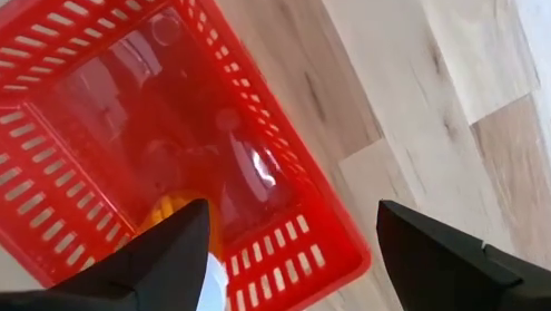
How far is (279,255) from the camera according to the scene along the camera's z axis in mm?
178

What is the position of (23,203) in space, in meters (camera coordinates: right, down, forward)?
(-0.100, 0.019, 0.139)

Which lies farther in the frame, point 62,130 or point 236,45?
point 62,130

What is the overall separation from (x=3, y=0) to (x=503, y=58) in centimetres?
24.5

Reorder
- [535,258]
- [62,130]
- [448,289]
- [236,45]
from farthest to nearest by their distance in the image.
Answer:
[535,258], [62,130], [236,45], [448,289]

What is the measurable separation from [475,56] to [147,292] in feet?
0.643

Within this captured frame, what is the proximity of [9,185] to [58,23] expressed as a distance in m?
0.066

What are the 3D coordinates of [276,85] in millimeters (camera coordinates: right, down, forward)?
(0, -35, 181)

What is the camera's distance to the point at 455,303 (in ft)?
0.238

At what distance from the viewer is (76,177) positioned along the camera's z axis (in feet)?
0.565

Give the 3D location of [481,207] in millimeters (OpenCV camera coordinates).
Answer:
(122, 31, 217)

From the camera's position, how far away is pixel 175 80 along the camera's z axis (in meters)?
0.173

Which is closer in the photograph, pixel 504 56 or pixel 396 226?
pixel 396 226

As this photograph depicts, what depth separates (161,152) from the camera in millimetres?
182

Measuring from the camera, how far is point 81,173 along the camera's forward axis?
0.176 metres

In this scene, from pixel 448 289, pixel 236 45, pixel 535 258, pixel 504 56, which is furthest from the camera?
pixel 535 258

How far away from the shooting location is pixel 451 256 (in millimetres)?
73

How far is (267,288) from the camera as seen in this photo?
16.7cm

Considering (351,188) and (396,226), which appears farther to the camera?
(351,188)

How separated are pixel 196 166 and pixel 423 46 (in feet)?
0.431

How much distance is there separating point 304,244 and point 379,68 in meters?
0.096

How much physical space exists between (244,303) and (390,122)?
0.118 meters

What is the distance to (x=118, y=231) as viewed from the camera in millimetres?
180
